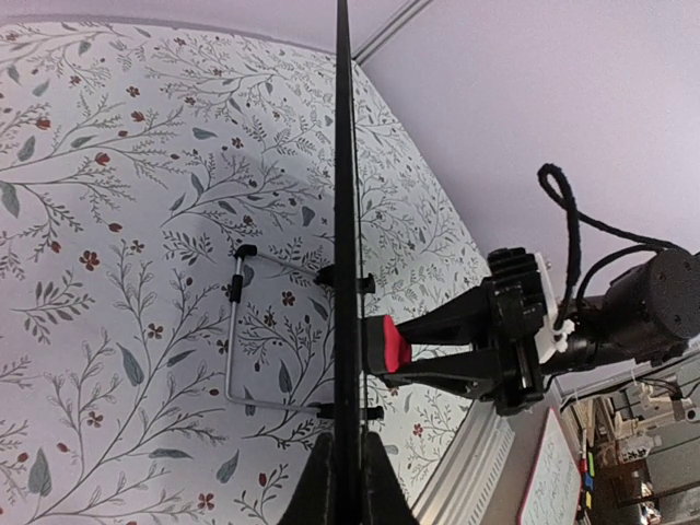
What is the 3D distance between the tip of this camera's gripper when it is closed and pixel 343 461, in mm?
20

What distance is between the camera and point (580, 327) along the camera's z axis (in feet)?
0.743

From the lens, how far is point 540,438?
0.632 meters

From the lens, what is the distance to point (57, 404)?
7.46 inches

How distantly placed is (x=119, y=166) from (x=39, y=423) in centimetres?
23.5

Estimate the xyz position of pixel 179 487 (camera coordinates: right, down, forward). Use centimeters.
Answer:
(-12.4, 17.0, 22.1)

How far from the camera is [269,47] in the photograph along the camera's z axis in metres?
0.583

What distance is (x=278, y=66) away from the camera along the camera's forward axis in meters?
0.573

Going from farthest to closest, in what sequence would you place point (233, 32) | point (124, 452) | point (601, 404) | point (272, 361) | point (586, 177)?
1. point (601, 404)
2. point (586, 177)
3. point (233, 32)
4. point (272, 361)
5. point (124, 452)

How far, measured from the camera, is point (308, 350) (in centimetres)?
36.5

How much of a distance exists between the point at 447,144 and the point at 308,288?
57.4 centimetres

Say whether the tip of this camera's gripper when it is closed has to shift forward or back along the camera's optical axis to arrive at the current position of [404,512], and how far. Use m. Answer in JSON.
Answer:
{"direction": "back", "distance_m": 0.036}

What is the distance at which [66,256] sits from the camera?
23.6 cm

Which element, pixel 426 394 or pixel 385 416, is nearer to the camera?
pixel 385 416

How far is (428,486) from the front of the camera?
1.256 feet

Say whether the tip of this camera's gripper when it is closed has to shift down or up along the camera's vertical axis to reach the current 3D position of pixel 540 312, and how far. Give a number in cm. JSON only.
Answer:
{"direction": "up", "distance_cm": 2.4}

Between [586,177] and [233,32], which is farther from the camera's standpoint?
[586,177]

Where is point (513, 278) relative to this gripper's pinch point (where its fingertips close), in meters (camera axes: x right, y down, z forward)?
(0.078, -0.042, 0.070)

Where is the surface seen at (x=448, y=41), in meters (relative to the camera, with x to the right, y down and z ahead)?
(0.236, -0.499, 0.740)

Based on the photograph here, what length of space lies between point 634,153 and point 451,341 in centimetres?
64.2

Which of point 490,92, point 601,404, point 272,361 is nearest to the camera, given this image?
point 272,361

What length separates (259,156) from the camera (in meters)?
0.442

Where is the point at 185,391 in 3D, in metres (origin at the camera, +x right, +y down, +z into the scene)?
(-0.127, 0.105, 0.263)

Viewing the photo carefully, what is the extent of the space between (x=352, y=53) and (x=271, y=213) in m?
0.637

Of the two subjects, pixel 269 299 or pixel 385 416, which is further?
pixel 385 416

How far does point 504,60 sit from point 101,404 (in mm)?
879

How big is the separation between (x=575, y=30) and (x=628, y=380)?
800 millimetres
